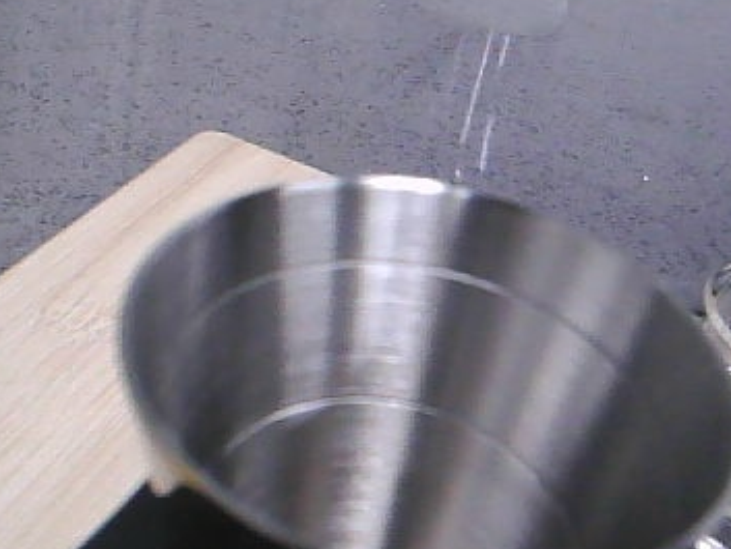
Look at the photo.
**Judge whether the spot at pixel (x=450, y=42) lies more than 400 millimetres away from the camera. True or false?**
true

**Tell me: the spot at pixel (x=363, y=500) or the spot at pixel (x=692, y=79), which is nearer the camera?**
the spot at pixel (x=363, y=500)

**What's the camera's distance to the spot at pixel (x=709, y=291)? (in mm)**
239 millimetres

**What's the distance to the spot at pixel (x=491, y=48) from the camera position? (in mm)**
539 millimetres

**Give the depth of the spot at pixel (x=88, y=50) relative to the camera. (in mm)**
439 millimetres

